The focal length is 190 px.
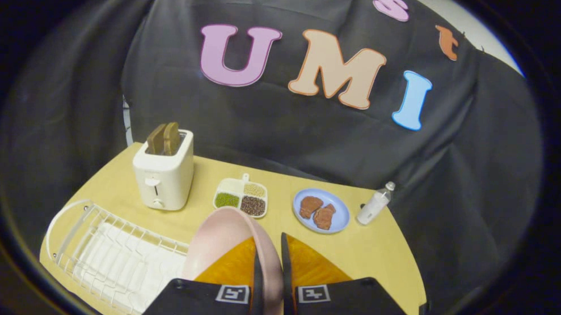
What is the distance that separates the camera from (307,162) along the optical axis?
837 millimetres

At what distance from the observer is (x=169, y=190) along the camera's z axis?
1.294 feet

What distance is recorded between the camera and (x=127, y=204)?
40.6cm

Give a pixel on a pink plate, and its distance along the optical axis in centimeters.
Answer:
(217, 240), 20.3 centimeters

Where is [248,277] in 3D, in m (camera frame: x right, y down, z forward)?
(-0.017, 0.074, 0.079)

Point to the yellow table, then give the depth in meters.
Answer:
(362, 254), 0.442 meters

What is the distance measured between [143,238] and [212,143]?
0.571m

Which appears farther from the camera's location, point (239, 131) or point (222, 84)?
point (239, 131)

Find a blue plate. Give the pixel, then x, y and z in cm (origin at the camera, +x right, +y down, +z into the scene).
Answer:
(321,210), at (13.3, 19.5, 56.8)

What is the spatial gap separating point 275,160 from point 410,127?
0.670 metres

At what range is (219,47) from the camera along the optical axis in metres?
0.579

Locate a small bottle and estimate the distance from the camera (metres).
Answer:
(375,203), 0.520 metres

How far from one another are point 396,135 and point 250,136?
0.664m

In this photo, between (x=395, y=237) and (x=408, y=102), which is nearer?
(x=395, y=237)

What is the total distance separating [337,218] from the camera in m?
0.558

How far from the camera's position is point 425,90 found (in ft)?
1.979

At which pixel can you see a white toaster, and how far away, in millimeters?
(164, 173), 367 millimeters

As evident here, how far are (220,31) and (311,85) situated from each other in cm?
45.1

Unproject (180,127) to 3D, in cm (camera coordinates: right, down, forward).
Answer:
(-46.1, -16.3, 76.5)

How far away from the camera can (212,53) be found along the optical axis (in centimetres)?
59.2

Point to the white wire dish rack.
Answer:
(106, 251)

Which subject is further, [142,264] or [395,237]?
[395,237]

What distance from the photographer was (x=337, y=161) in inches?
32.22
